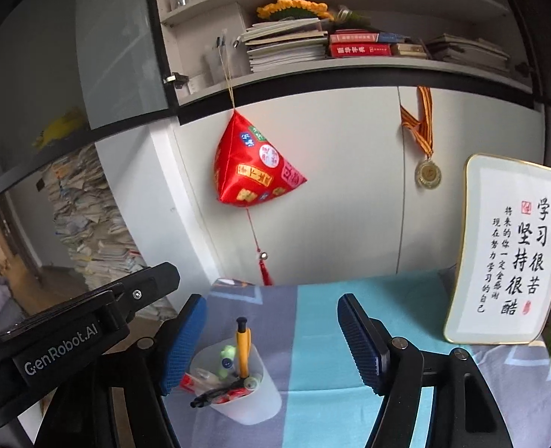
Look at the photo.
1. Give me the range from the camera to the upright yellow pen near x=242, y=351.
approximately 6.9 inches
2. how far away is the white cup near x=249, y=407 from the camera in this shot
approximately 6.4 inches
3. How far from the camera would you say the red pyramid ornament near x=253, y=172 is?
approximately 15.3 inches
